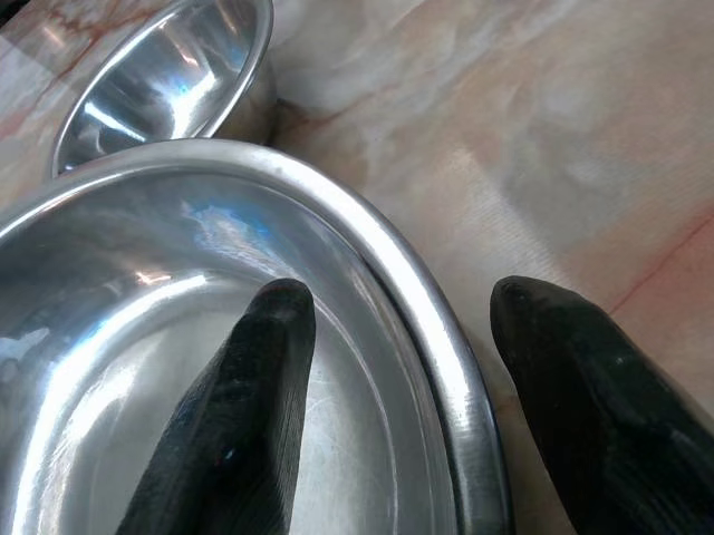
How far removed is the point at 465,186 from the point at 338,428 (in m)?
0.080

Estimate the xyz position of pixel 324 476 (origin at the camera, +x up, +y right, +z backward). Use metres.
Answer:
(-0.056, -0.008, -0.116)

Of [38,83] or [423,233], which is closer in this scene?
[423,233]

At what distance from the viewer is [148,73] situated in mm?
208

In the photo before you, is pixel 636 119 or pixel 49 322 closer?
pixel 636 119

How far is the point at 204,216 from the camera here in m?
0.136

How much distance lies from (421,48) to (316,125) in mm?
51

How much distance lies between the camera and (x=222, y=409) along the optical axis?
0.060m

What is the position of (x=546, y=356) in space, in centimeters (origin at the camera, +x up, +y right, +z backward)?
(-1.6, 3.2, -7.6)

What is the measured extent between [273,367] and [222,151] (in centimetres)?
7.4

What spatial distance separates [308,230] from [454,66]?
93 mm

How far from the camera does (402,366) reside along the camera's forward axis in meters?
0.094

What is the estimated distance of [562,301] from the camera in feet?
0.267

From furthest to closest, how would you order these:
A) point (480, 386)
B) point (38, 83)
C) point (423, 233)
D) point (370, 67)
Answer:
point (38, 83)
point (370, 67)
point (423, 233)
point (480, 386)

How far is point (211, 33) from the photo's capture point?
0.630 feet

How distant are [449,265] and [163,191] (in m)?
0.086

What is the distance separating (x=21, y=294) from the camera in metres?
0.146

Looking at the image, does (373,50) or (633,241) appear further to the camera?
(373,50)

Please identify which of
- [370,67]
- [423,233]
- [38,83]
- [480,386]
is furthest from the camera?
[38,83]

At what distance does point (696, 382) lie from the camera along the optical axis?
0.293 ft

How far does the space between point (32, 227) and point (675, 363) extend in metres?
0.175

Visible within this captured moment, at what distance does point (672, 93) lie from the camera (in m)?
0.121

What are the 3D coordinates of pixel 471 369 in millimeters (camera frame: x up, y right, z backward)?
(-19, 20, -78)
